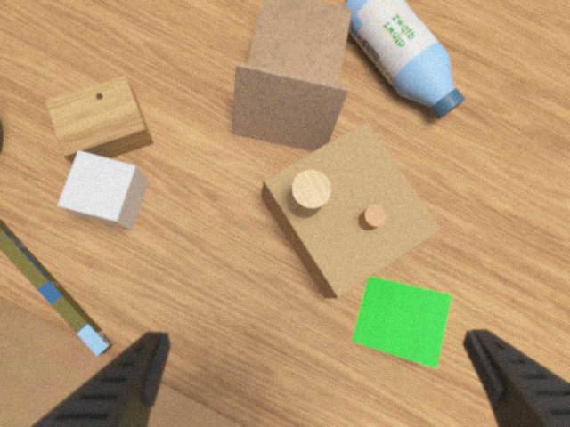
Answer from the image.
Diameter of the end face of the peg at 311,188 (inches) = 1
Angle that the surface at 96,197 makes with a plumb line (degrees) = 90
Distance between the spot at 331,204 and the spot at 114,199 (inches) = 7
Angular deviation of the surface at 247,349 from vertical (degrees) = 90
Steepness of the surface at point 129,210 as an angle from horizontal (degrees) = 90
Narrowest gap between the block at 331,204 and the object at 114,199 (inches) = 4
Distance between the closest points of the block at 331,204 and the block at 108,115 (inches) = 4
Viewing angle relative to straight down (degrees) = 13
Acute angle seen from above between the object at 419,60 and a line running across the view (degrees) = 54
